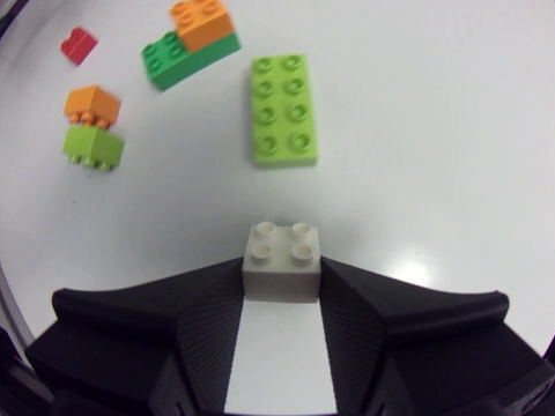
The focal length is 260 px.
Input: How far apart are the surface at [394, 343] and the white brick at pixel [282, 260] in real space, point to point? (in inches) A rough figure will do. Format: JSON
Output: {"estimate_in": 3}
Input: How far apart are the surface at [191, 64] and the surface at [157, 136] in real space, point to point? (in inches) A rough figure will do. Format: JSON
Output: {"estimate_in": 2}
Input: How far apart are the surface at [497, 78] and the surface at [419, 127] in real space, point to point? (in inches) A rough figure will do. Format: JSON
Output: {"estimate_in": 4}
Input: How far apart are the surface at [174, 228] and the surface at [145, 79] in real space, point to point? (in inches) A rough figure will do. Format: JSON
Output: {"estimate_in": 4}
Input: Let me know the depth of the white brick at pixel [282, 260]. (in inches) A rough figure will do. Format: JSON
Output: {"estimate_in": 4}
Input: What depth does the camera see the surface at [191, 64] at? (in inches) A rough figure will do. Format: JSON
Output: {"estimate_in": 6}
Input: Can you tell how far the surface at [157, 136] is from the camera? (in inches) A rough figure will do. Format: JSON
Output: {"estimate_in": 6}
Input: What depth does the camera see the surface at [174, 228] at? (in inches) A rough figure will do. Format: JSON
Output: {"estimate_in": 6}
